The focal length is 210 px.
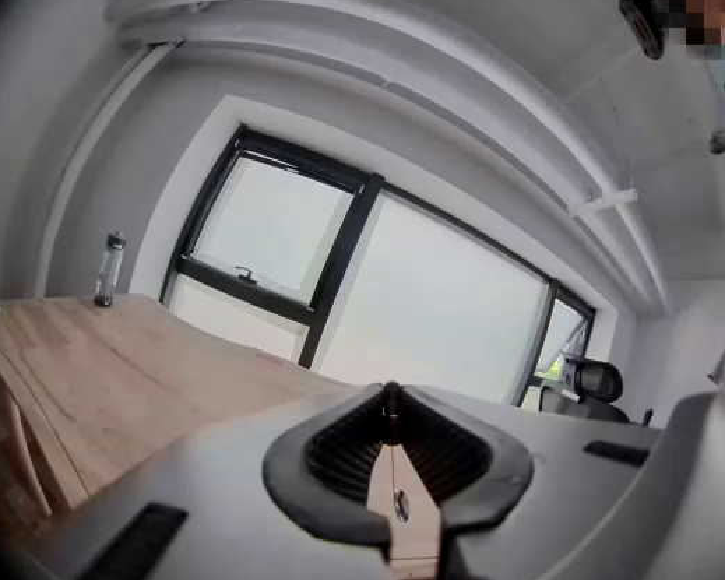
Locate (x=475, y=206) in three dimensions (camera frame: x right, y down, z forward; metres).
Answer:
(0.628, -0.473, 1.028)

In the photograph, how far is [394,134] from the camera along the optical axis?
897 millimetres

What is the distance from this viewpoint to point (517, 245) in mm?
1205

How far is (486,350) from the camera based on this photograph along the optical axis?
137.6 centimetres

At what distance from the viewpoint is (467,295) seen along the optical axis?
1346mm

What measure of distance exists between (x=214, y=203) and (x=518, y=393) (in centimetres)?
254.9

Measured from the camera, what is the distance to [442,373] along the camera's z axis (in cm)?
133.3

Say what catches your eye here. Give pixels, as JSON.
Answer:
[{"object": "bowl", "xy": [398, 503]}]

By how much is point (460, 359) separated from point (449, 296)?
46.2cm

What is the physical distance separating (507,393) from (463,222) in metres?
1.43

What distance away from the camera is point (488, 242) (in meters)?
1.29

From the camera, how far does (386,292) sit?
1.28 metres

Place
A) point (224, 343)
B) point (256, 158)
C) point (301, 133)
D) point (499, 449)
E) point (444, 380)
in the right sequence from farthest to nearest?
point (444, 380) → point (256, 158) → point (301, 133) → point (224, 343) → point (499, 449)

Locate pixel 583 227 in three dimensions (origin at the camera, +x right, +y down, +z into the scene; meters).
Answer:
(1.473, -0.419, 0.941)

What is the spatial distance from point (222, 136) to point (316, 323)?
1203 mm

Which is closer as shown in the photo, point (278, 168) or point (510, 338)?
point (278, 168)

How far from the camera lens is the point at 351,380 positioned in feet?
4.13

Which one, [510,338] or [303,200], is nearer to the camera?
[303,200]
